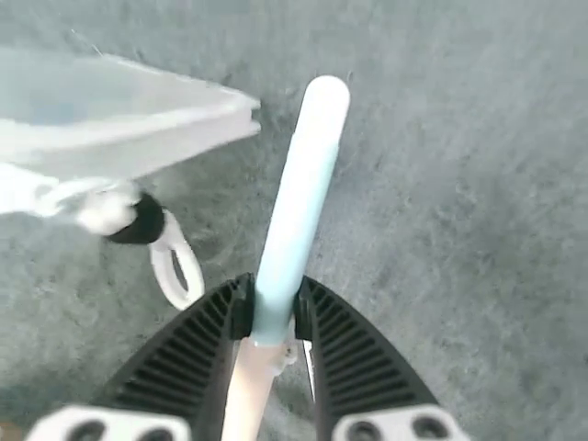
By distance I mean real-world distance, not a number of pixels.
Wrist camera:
> Distance of point (x=427, y=50) relative to point (x=206, y=407)?
about 303 millimeters
> Determine whether point (x=449, y=84) or point (x=206, y=407) is closer to the camera.
point (x=206, y=407)
> Where along the depth axis is point (x=360, y=289), counting from the camera?
about 292 millimeters
